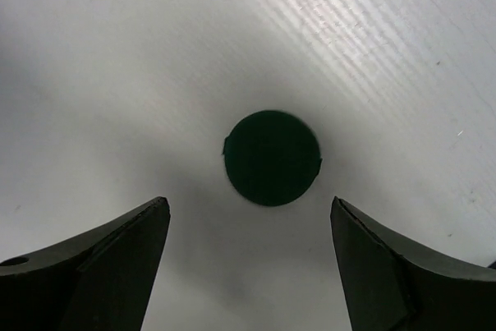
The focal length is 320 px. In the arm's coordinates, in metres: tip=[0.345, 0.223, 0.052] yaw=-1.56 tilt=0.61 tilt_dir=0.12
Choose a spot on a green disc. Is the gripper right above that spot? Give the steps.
Green disc: at (273, 156)
Where the gripper would land: (256, 183)
Error right in the image ≈ 0.009 m
Error up in the image ≈ 0.016 m
Image right, in the arm's axes = (cos(yaw), sin(yaw)) = (cos(-1.56), sin(-1.56)) = (0.011, -1.000)
Image up, in the arm's axes = (-sin(yaw), cos(yaw)) = (1.000, 0.011)
Move = error right × image right + error up × image up = 0.009 × (0.011, -1.000) + 0.016 × (1.000, 0.011) = (0.016, -0.009) m
New position = tip + move = (0.345, 0.223) + (0.016, -0.009) = (0.361, 0.214) m
Distance to move = √(0.016² + (-0.009)²) = 0.018 m
Lined up (within 0.02 m)? 0.018 < 0.02, so yes
